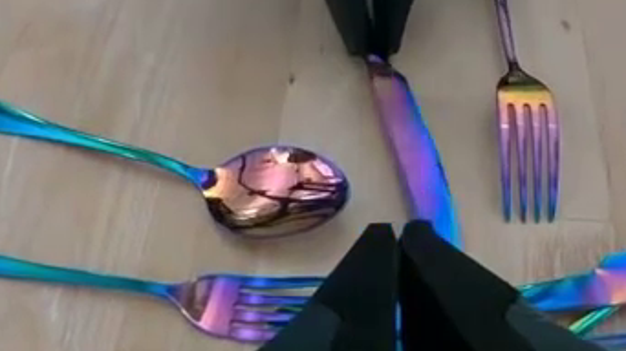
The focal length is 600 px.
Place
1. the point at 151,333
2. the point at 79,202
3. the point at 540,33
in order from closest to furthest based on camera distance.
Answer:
the point at 151,333
the point at 79,202
the point at 540,33

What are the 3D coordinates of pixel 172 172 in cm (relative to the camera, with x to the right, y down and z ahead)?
(-6.0, -0.2, 25.8)

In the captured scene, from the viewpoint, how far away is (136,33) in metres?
0.299

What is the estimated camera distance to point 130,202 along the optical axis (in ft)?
0.827

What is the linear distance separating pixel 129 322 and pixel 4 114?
0.122m

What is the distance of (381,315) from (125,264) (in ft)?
0.615

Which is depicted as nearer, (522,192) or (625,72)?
(522,192)

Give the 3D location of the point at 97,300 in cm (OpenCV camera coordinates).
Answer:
(-8.2, 4.8, 23.2)

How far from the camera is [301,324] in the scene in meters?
0.069

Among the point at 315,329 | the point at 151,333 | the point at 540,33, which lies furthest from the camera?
the point at 540,33

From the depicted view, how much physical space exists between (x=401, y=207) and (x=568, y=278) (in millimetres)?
68

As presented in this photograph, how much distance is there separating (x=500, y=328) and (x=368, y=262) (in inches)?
0.98

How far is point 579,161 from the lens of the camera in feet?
0.810

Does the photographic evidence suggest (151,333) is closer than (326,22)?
Yes

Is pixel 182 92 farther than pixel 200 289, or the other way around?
pixel 182 92

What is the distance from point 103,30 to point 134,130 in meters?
0.067

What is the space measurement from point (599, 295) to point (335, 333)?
0.182 m

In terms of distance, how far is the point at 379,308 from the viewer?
0.073 meters

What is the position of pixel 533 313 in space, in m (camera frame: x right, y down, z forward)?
(0.027, 0.017, 0.072)

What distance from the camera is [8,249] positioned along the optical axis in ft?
0.806

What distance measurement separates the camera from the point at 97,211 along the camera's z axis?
0.251m

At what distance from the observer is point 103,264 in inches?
9.44

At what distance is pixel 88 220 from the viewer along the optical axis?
25.0cm
